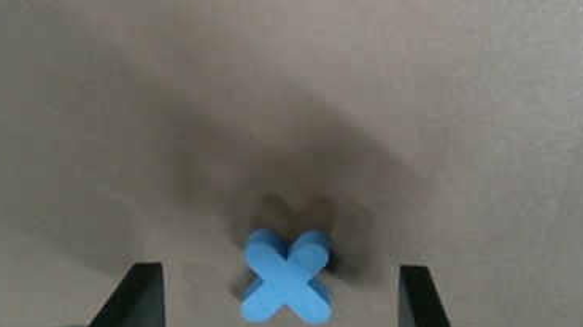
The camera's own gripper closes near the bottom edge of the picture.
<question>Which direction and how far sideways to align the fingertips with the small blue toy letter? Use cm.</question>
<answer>Right: 0.2 cm</answer>
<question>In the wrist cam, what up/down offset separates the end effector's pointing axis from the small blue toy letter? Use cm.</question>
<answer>Up: 1.4 cm</answer>
